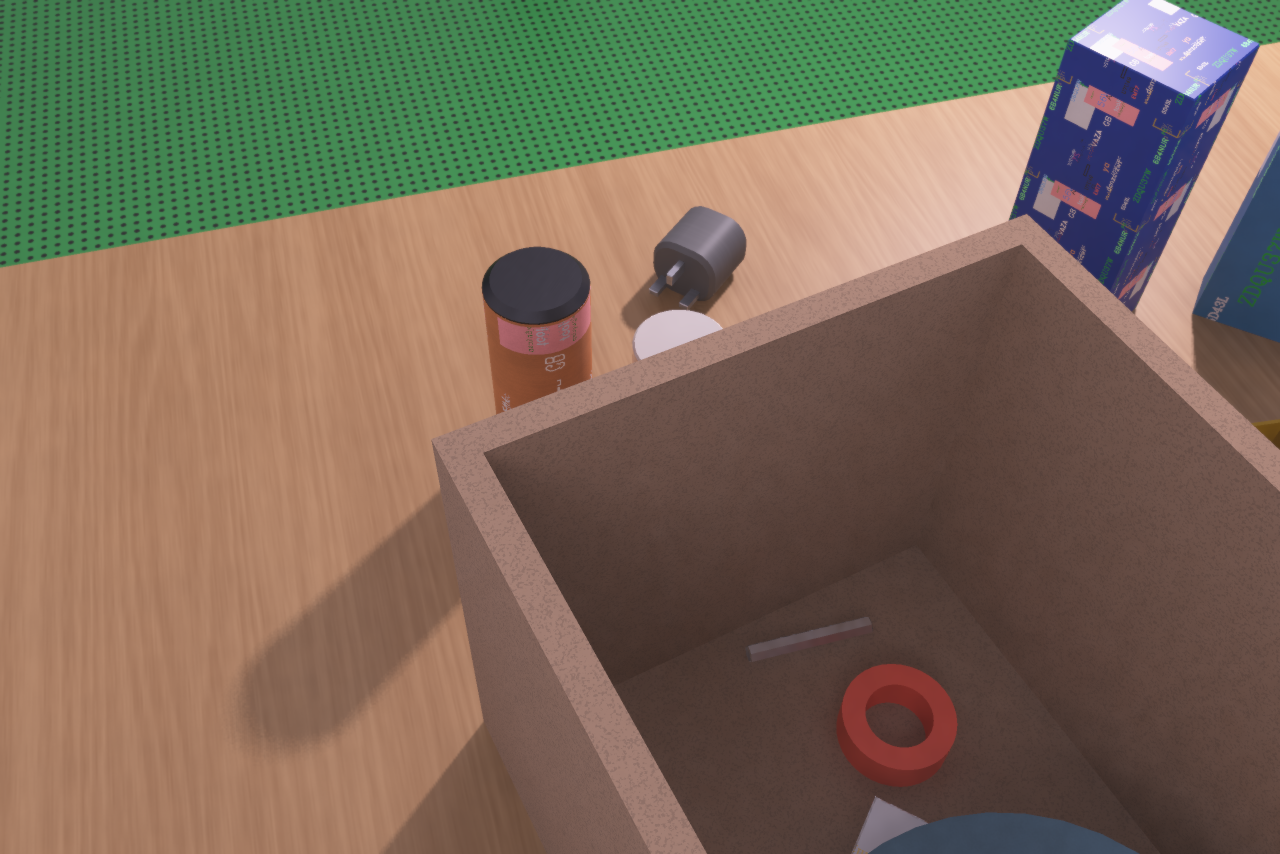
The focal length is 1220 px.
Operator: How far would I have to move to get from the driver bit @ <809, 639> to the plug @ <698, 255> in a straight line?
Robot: around 25.4 cm
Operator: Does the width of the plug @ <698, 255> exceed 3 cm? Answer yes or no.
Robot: yes
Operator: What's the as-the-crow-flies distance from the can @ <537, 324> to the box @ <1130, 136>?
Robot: around 32.4 cm
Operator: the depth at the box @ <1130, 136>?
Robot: around 63.2 cm
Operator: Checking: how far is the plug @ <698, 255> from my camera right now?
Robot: around 74.2 cm
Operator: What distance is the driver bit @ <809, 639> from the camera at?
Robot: around 60.9 cm
